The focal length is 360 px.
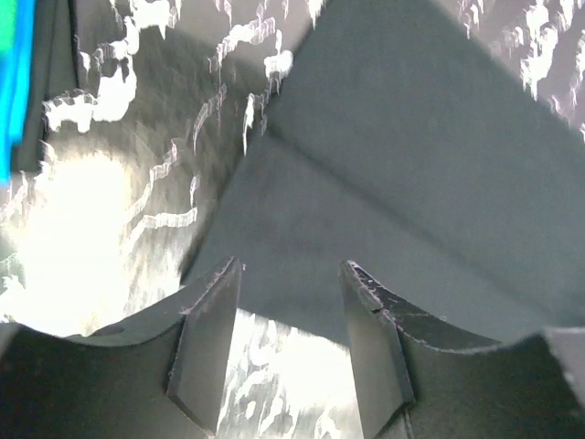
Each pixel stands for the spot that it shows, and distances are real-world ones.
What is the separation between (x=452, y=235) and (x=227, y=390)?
21.9cm

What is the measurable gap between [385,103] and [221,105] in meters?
0.116

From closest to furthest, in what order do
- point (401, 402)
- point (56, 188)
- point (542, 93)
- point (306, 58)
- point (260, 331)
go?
point (401, 402)
point (56, 188)
point (306, 58)
point (260, 331)
point (542, 93)

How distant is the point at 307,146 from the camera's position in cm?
24.6

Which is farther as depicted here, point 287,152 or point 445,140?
point 445,140

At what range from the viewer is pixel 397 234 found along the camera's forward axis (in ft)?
0.926

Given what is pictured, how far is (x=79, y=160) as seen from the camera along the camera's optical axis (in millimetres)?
210

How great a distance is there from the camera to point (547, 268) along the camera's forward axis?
1.106 feet

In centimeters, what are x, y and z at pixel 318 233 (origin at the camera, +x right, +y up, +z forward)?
(1.8, -0.8, 26.3)

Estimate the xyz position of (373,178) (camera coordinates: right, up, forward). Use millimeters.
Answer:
(59, 33, 265)

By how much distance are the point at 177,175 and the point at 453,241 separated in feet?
0.741

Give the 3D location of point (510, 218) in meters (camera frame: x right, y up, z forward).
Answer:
(0.191, 0.004, 0.311)

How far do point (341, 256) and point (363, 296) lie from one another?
0.165 metres

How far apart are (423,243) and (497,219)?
0.247ft

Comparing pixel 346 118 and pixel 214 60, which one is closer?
pixel 214 60

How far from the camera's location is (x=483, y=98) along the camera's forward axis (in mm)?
276

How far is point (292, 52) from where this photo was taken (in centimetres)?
23.0

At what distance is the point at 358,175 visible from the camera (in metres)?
0.261

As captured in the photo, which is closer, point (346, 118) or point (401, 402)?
point (401, 402)

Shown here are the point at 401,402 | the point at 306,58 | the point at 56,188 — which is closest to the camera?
the point at 401,402

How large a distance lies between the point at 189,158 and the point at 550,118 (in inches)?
11.72

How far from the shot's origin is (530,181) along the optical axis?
0.308m

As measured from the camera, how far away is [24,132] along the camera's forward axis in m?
0.189
